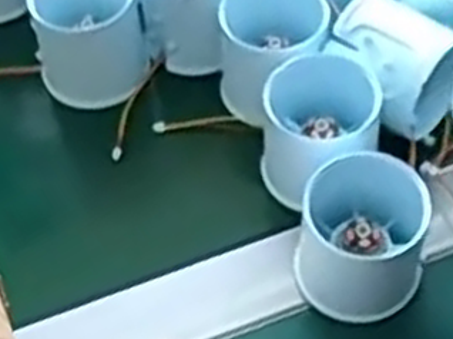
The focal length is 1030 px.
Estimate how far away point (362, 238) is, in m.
0.412
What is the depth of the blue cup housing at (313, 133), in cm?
47.1
